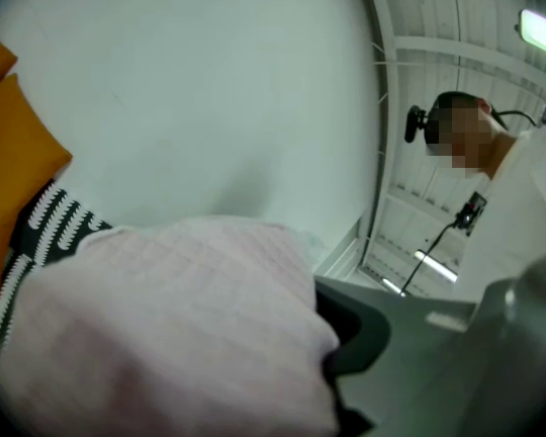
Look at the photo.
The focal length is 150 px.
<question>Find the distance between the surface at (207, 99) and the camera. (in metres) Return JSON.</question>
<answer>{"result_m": 0.492}</answer>
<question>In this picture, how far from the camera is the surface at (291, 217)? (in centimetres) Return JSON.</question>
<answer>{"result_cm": 125.5}</answer>
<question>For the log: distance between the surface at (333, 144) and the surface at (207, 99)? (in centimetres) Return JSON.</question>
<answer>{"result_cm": 97.4}</answer>
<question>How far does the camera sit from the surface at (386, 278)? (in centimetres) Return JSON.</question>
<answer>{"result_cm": 448.2}</answer>
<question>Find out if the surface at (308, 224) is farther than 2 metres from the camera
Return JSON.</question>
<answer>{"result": false}</answer>
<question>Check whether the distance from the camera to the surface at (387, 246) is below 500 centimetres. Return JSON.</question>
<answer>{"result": true}</answer>
